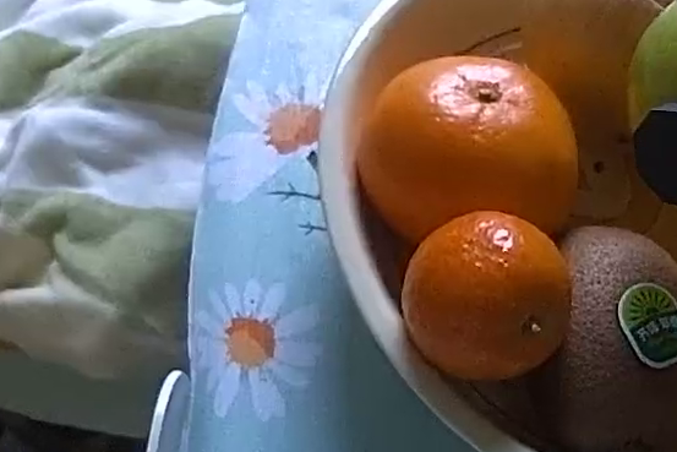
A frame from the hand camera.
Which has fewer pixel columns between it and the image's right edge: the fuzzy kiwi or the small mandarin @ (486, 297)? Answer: the fuzzy kiwi
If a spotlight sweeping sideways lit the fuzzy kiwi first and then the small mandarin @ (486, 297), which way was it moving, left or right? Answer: left
